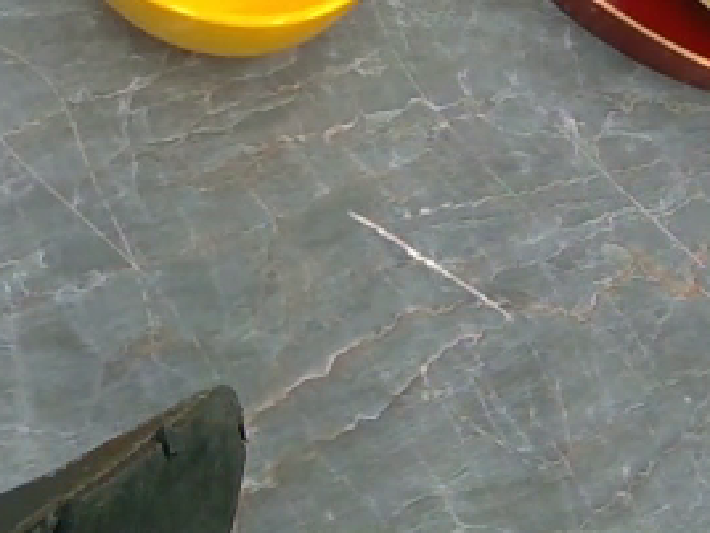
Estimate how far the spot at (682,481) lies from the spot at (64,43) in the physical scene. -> 0.267 metres
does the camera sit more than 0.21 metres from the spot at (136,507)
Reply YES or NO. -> NO
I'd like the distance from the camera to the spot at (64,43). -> 0.379 metres
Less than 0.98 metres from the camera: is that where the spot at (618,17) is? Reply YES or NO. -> YES
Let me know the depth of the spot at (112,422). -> 0.336 metres
